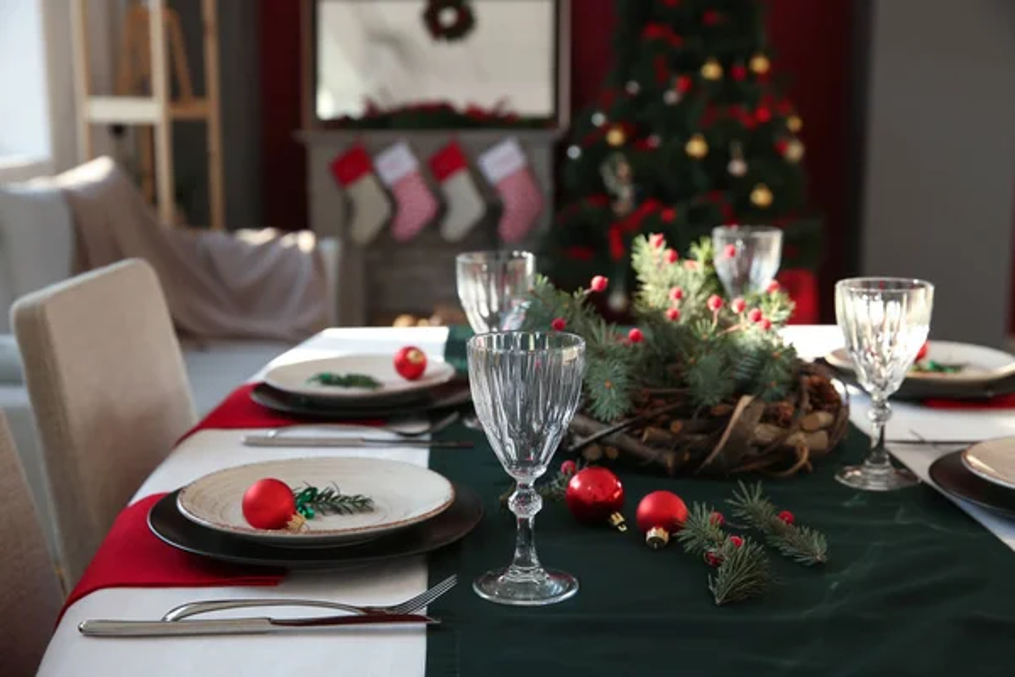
Prompt: What is the maximum extent of the white dinner plate at x=347, y=474? I need it in meters. A rough figure will do.
Response: 0.2 metres.

Prompt: The red cloth napkin at x=158, y=561 is how far from the camera?
A. 1.4 metres
B. 2.9 metres
C. 0.7 metres
Response: A

Prompt: What's the biggest dimension of the wine glass at x=525, y=444?
A. 0.3 metres
B. 0.2 metres
Response: B

